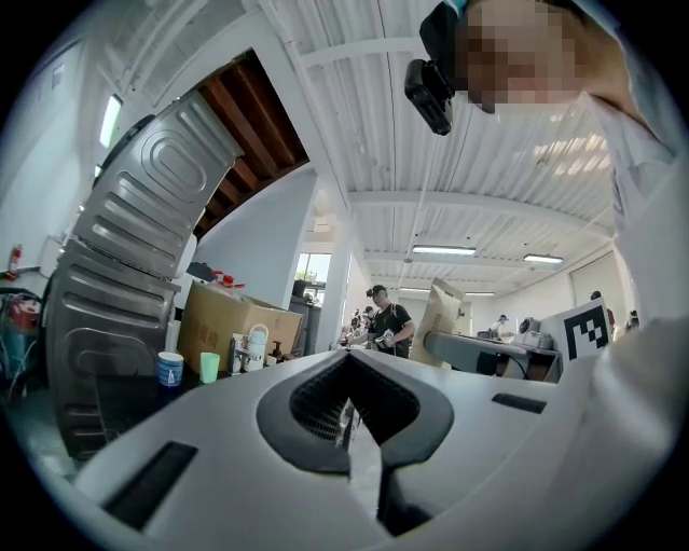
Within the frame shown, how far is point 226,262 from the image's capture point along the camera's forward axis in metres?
1.616

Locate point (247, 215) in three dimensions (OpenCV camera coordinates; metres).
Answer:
(-1.216, -0.753, 1.792)

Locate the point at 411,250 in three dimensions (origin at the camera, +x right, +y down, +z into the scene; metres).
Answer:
(1.375, -0.510, 3.174)

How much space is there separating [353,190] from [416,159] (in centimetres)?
97.5

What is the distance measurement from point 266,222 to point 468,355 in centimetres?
191.5

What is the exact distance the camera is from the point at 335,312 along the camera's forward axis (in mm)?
2057

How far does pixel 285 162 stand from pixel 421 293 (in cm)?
433.1

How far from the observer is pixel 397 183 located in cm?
194.5

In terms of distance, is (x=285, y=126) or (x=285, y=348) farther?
(x=285, y=126)

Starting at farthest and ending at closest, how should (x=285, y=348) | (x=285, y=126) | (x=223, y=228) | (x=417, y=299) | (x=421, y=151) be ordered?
(x=417, y=299) → (x=223, y=228) → (x=421, y=151) → (x=285, y=126) → (x=285, y=348)

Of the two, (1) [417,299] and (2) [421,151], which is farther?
(1) [417,299]

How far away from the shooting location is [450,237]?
110.21 inches

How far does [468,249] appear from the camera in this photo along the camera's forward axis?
2.391 metres

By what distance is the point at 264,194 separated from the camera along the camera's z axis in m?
1.834

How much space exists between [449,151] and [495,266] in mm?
3075

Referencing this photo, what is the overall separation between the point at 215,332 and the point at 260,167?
170.1 centimetres

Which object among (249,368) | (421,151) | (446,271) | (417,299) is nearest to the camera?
(249,368)

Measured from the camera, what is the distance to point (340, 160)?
167.9 centimetres

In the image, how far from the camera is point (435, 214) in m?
2.329

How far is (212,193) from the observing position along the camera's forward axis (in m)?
0.670

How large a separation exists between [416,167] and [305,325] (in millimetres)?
2329

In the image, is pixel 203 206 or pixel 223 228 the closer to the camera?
pixel 203 206

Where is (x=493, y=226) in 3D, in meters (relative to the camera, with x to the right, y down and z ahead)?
(2.615, -0.846, 2.188)
